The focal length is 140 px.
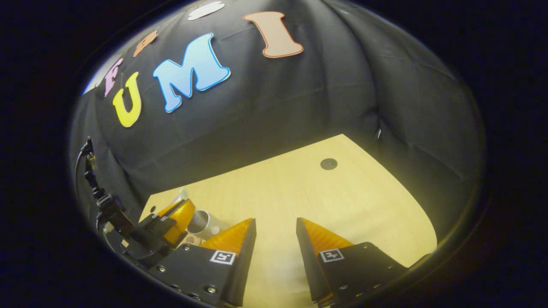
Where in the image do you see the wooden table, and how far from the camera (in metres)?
(299, 192), 0.329 metres

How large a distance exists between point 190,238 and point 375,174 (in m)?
0.518

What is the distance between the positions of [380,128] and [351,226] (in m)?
0.573

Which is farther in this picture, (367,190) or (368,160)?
(368,160)

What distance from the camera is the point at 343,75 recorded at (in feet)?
1.210

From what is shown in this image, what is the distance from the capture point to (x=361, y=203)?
0.242 metres

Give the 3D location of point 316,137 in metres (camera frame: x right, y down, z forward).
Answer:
(0.182, -0.133, 0.526)

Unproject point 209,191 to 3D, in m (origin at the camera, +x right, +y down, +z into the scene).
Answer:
(-0.205, 0.092, 0.439)

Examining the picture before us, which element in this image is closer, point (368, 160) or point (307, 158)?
point (368, 160)

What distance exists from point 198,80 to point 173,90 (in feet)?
0.439

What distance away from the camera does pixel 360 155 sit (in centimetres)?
37.1

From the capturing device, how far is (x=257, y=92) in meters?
0.405

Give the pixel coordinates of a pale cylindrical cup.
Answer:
(205, 222)

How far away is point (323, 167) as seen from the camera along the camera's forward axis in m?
0.383

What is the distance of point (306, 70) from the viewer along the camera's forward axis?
366 mm

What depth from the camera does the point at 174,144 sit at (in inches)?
19.84

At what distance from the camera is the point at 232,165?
560 mm

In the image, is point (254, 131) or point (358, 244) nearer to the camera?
point (358, 244)

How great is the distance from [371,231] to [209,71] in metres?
0.655
